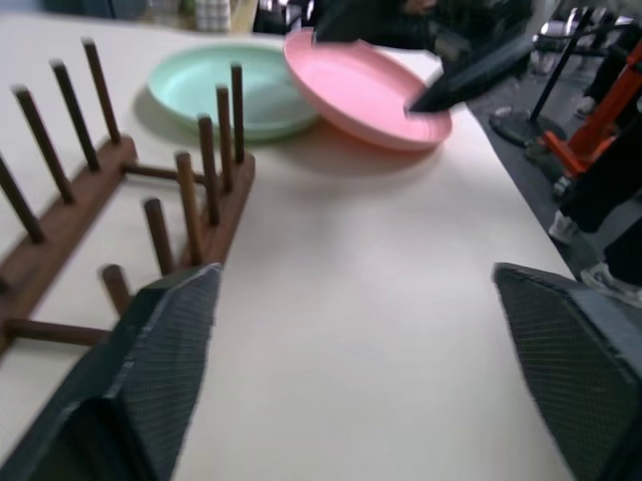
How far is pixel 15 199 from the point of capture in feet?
0.719

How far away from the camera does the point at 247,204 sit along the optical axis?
312 millimetres

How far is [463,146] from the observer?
1.381 ft

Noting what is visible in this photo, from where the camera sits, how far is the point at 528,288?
0.086 metres

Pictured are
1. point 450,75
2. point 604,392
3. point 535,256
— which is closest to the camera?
point 604,392

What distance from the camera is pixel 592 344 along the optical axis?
0.065m

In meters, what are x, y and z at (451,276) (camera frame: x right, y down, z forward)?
(0.093, 0.022, 0.280)

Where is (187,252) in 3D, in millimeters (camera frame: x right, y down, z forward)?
(-83, 5, 246)

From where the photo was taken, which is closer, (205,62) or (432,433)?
(432,433)

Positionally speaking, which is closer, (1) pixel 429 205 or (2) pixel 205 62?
(1) pixel 429 205

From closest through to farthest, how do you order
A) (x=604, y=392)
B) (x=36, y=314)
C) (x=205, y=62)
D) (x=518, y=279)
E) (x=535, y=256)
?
1. (x=604, y=392)
2. (x=518, y=279)
3. (x=36, y=314)
4. (x=535, y=256)
5. (x=205, y=62)

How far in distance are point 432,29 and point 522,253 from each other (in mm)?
178

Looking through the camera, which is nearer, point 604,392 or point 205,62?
point 604,392

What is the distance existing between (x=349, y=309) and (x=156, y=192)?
0.177 meters

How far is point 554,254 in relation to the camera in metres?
0.313

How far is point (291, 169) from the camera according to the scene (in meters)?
0.351

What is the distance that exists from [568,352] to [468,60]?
0.166 m

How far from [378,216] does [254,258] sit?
0.354ft

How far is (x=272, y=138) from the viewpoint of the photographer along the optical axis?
0.379m

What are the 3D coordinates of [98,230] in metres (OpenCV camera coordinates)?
(-0.154, -0.010, 0.275)

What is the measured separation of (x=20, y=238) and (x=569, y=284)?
0.941 ft

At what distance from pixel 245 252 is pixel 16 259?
0.443 ft

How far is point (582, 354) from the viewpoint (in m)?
0.068
